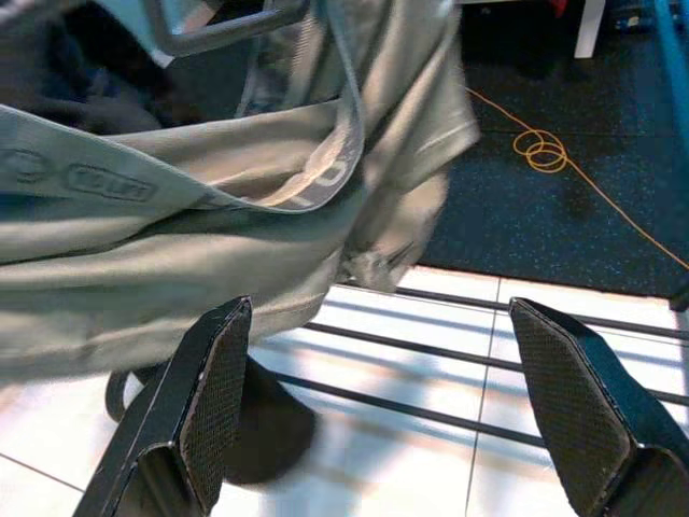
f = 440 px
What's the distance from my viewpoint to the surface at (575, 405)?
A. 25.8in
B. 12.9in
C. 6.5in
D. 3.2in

D.

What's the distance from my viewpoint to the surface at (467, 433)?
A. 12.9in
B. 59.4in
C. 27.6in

C.

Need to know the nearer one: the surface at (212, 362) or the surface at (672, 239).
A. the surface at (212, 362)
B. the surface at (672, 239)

A.

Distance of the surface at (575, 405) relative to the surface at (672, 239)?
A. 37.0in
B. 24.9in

A.

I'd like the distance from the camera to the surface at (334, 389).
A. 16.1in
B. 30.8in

B.

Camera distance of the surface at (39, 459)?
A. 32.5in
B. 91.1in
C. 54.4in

A.

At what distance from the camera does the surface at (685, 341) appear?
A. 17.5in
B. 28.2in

B.

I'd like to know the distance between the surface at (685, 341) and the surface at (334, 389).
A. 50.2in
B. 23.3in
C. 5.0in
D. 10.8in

B.

